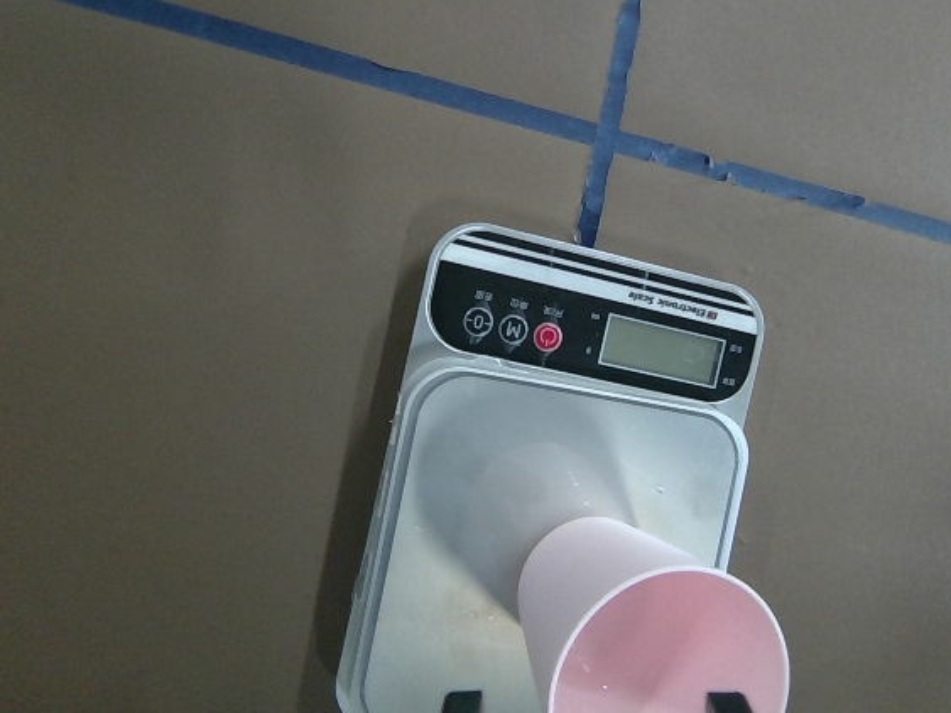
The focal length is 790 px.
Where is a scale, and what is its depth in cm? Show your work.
Location: (580, 379)
Edges: (385, 461), (731, 539)
Size in pixels = √((731 − 385)² + (539 − 461)²) = 355 px
True size ≈ 14.8 cm
Depth = focal length × true size / size in pixels = 790 × 14.8 / 355 = 32.9 cm
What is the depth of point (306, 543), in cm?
32.0
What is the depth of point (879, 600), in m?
0.39
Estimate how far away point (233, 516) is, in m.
0.31
